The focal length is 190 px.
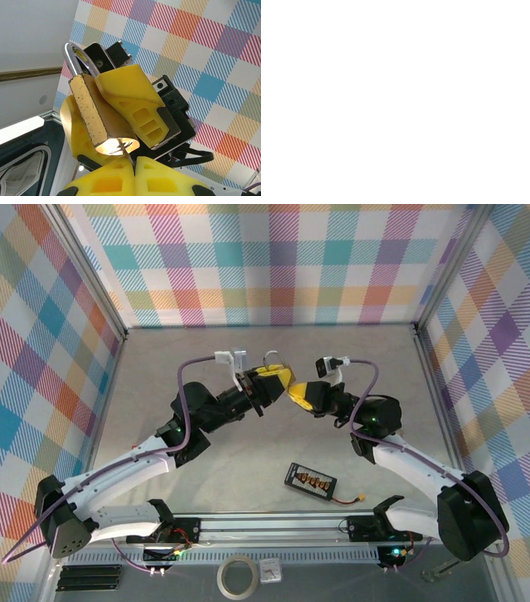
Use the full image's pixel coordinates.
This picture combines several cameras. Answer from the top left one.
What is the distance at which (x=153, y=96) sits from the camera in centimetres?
10.6

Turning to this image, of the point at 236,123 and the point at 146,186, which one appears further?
the point at 236,123

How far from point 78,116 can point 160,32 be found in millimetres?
673

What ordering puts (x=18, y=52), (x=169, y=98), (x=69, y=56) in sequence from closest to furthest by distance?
(x=69, y=56)
(x=169, y=98)
(x=18, y=52)

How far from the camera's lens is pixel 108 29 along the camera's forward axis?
770 millimetres

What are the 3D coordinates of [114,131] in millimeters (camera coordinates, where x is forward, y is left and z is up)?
(88, 7, -16)

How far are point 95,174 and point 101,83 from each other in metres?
0.044

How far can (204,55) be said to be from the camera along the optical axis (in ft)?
2.188

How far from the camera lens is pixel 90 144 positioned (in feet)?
0.366

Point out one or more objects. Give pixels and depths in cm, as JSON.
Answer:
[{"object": "keyhole", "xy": [120, 145], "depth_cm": 9.5}, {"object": "padlock", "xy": [89, 110], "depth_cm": 8.8}]

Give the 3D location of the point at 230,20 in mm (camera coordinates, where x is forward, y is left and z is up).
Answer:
(617, -339, 264)

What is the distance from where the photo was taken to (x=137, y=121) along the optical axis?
0.361 ft

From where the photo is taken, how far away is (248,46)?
615 mm

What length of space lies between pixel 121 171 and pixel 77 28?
33.51 inches

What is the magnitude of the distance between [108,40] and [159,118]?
2.373 feet

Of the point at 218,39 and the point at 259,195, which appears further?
the point at 218,39

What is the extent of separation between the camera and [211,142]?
0.725 metres

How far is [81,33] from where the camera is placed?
817mm
